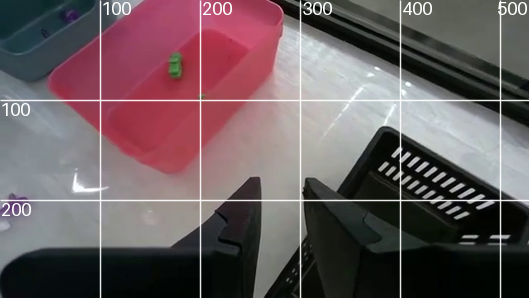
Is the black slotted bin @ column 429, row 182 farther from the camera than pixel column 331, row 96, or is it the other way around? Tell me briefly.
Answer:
pixel column 331, row 96
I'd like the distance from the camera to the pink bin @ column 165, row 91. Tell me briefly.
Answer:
The depth is 11.4 in.
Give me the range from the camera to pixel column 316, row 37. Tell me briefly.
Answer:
Roughly 12.5 in.
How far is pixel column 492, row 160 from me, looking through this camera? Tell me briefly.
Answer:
Depth: 9.6 in.
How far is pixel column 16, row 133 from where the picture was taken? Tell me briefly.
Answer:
That's 10.9 in.
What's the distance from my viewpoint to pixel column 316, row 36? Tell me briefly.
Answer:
Maybe 12.5 in.
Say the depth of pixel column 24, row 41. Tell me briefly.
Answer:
Roughly 12.9 in.
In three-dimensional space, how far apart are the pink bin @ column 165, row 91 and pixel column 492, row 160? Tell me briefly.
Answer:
approx 12.9 in
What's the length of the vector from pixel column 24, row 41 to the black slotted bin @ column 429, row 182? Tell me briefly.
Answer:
~18.4 in
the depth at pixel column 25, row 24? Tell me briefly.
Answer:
I'd say 13.0 in.
